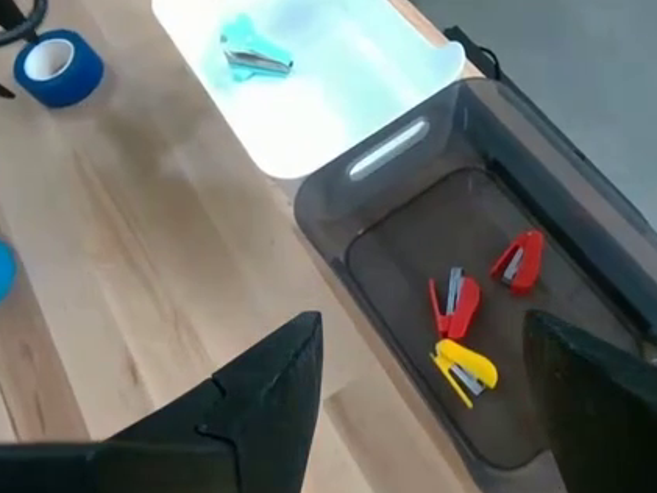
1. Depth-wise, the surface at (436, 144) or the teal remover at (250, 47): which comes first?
Going with the surface at (436, 144).
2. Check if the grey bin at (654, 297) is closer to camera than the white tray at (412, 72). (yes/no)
yes
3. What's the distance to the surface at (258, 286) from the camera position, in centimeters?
34.9cm or so.
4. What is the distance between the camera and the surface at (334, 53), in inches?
Approximately 15.8in.
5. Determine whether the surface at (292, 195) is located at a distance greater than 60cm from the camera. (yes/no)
no
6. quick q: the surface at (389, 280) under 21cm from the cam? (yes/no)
no
